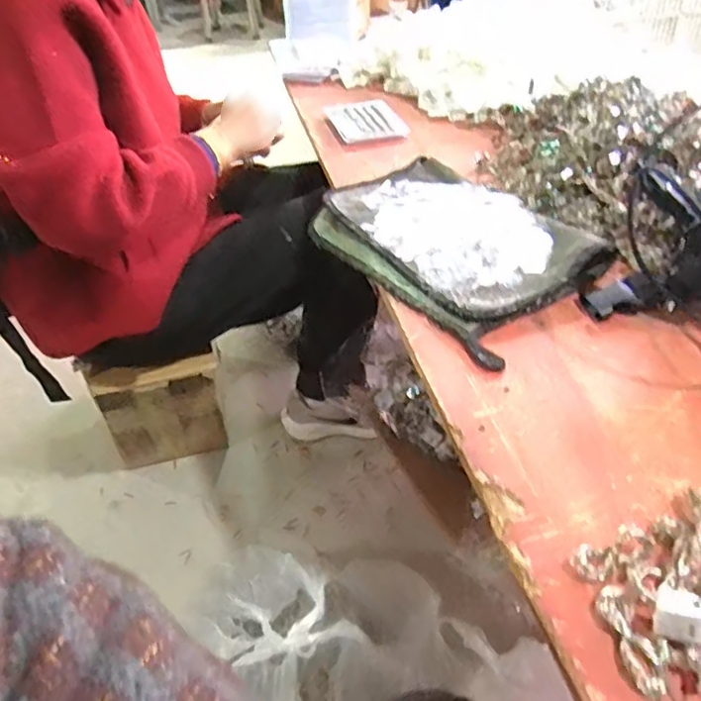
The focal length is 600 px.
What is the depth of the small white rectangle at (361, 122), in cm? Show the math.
Opposite edges: (324, 108), (409, 131)
Real span ≈ 12.8 cm
Span in the image = sqrt((409 - 324)^2 + (131 - 108)^2) = 88 px
Depth = focal length * real span / span in the image = 600 * 12.8 / 88 = 87.3 cm
